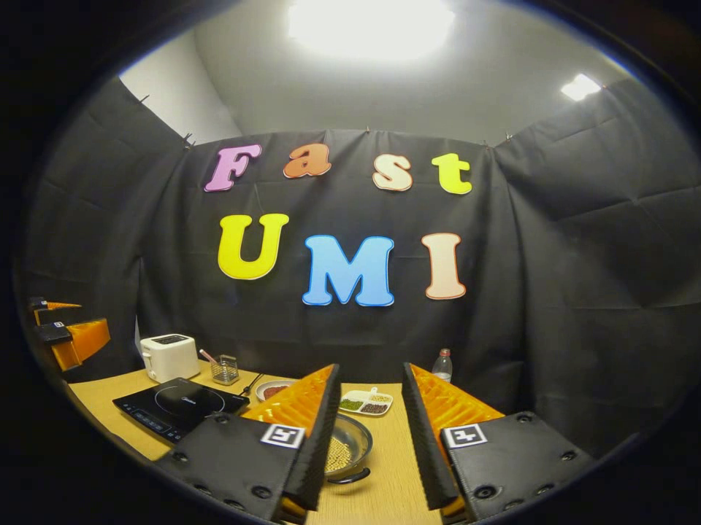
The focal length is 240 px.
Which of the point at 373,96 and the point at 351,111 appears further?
the point at 351,111

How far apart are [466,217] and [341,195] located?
57.4 centimetres

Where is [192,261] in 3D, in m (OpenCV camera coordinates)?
(-0.760, -0.012, 0.934)

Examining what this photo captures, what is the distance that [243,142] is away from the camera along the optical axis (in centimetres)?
112.2

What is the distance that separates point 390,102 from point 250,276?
2.22m

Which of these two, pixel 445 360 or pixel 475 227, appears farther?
pixel 475 227

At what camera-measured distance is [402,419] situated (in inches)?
19.92

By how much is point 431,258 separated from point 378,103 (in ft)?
6.69

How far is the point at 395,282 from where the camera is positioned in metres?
0.90

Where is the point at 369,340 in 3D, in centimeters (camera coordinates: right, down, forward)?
(6.8, 34.4, 85.6)

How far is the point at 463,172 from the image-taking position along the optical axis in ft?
3.29

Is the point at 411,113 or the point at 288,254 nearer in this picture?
the point at 288,254

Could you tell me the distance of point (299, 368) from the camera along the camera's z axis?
2.762 ft

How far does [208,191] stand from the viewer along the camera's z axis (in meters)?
1.02

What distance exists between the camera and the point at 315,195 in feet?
3.31

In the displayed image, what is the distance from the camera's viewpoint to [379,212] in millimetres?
972

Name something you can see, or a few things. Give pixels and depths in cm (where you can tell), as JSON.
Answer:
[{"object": "plastic bottle", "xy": [442, 364], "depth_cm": 58.1}, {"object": "small plate", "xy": [272, 390]}, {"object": "utensil", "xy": [225, 370], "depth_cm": 65.0}, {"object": "wooden table", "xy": [389, 481]}, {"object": "black induction cooktop", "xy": [179, 408]}, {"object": "metal pot", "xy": [351, 440], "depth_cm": 40.7}]

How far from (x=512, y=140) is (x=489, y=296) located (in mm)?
917
